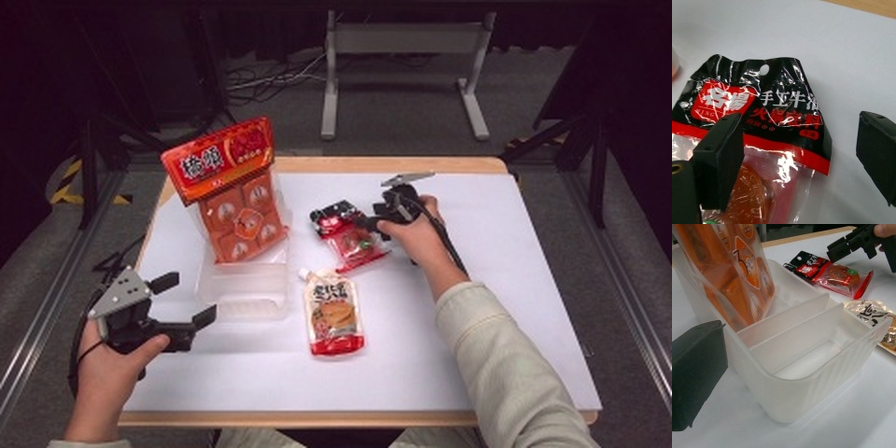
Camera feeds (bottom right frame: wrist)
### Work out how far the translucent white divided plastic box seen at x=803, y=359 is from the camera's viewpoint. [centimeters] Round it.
25 cm

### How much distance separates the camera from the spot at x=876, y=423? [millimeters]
193 mm

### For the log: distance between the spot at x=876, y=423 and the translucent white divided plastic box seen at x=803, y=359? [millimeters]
106 mm

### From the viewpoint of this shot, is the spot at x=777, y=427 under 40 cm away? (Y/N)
Y

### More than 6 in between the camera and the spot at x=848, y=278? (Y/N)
Y

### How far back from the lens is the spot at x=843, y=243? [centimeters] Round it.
36 cm

